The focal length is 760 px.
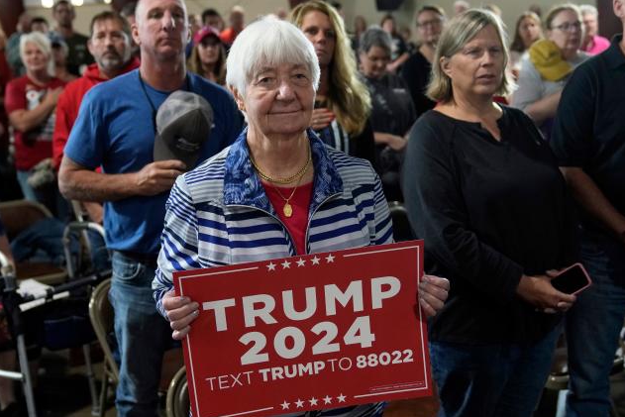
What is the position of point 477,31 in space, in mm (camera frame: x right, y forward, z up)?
(481, 2230, 515)

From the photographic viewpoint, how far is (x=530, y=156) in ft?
7.30

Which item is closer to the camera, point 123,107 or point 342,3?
point 123,107

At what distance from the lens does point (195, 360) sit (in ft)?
4.85

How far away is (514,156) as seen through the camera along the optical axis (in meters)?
2.20

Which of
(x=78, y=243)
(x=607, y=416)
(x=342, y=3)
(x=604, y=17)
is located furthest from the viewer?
(x=342, y=3)

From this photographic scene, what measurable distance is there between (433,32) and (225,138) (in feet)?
10.7

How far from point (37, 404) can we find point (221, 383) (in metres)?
2.66

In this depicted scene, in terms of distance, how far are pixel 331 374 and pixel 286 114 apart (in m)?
0.55

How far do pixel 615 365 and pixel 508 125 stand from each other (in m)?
1.34

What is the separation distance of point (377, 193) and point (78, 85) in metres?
2.53

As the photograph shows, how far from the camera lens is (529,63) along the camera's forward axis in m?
4.17

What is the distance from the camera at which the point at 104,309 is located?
2.83 meters

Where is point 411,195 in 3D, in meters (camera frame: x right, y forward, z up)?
(0.29, 2.25, 0.04)

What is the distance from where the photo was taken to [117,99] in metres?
2.47

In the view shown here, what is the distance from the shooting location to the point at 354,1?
1656cm

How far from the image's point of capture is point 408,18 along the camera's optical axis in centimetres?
1597

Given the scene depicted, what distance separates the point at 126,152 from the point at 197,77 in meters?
0.38

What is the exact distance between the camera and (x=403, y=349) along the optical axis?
62.0 inches

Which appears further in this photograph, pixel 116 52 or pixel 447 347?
pixel 116 52

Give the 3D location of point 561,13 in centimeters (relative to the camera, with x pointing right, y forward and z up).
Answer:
(146, 452, 115)

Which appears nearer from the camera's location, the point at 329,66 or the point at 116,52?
the point at 329,66

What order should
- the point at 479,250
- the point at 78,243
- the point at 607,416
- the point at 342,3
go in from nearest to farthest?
the point at 479,250 < the point at 607,416 < the point at 78,243 < the point at 342,3
